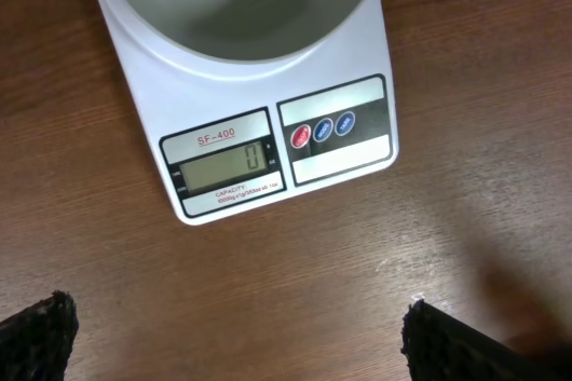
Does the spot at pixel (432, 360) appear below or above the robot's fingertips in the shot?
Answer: Below.
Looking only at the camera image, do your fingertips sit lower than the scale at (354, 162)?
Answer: Yes.
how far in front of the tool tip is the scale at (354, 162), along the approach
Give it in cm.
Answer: Approximately 14.6 cm.
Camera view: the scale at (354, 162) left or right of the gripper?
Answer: Right.
